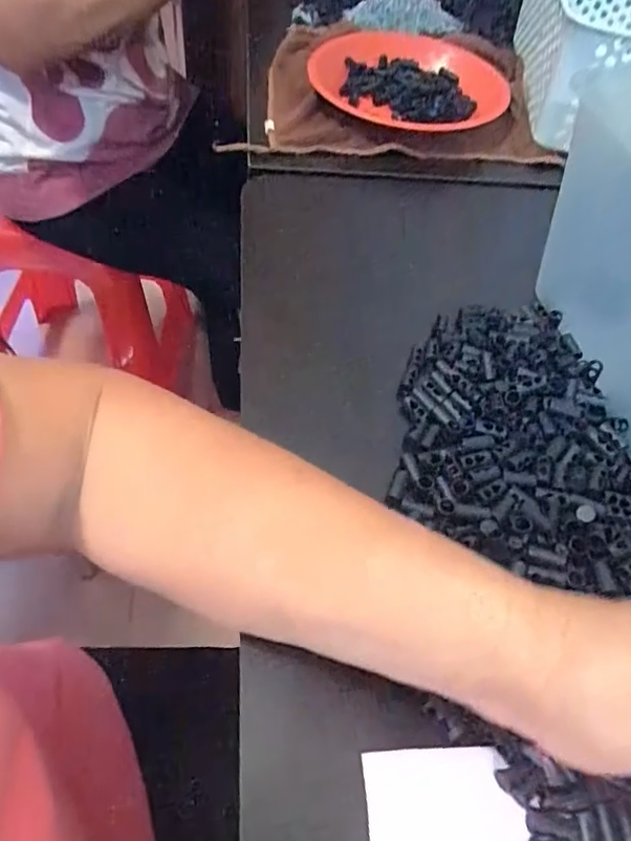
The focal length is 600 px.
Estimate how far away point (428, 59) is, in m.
0.592
